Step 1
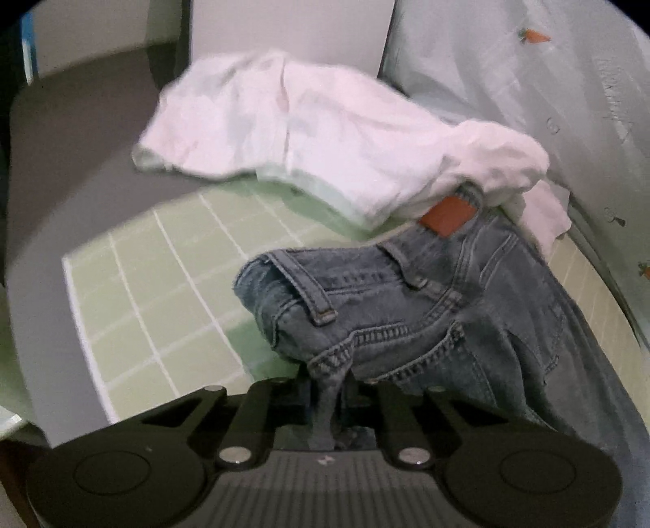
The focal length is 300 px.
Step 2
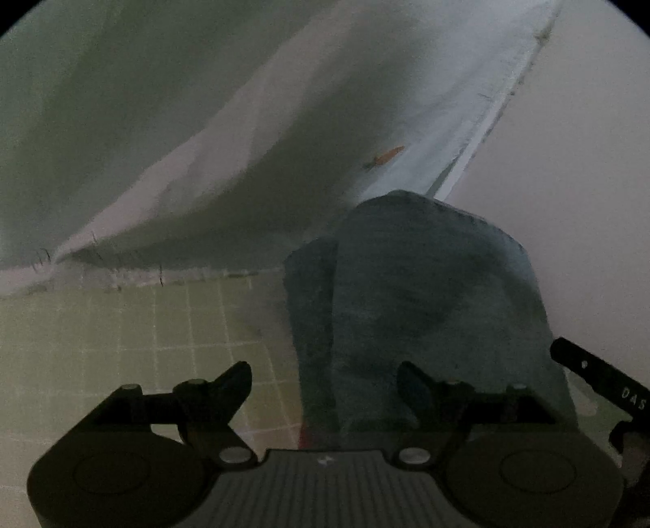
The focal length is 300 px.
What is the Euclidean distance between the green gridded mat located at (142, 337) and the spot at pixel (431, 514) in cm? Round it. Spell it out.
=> Twenty-nine centimetres.
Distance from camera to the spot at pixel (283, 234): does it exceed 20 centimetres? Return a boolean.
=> True
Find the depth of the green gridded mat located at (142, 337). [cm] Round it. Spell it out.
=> Twenty-six centimetres.
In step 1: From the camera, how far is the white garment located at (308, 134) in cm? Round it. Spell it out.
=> Twenty-five centimetres.
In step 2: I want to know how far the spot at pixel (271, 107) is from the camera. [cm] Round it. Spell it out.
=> Twenty-one centimetres.
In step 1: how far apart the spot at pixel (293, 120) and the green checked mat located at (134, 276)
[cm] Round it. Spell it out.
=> Twenty centimetres.
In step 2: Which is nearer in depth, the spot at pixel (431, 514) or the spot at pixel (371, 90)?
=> The spot at pixel (431, 514).
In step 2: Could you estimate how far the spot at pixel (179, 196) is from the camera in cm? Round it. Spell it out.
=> Twenty-four centimetres.
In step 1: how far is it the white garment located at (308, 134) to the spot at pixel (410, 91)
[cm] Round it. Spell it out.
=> Forty-four centimetres.
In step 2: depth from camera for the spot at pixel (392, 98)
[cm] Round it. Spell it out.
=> Twenty-five centimetres.
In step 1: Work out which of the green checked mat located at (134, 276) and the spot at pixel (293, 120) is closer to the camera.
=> The green checked mat located at (134, 276).
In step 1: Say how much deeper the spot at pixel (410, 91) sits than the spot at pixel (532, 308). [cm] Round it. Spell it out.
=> Twenty-six centimetres.
